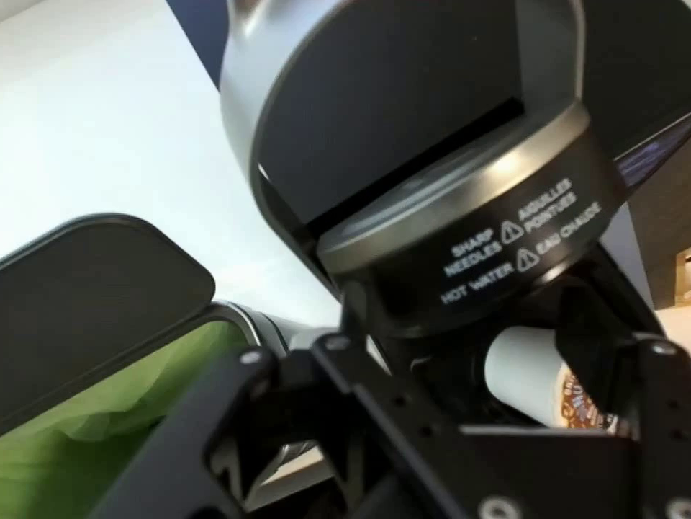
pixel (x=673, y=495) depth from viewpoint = 7.0 centimetres.
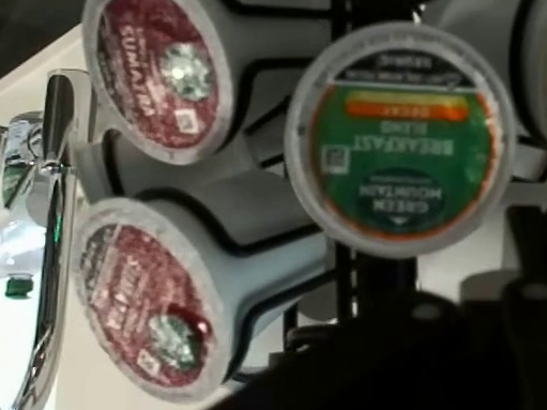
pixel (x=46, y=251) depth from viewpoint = 86.7 centimetres.
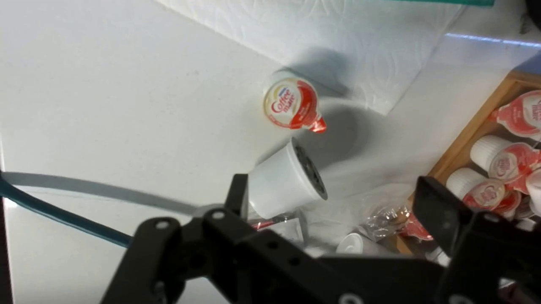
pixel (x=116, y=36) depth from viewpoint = 18.4 centimetres.
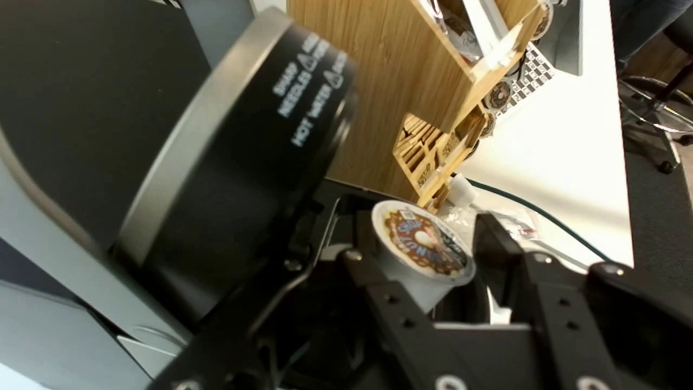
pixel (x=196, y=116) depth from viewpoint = 10.1 centimetres.
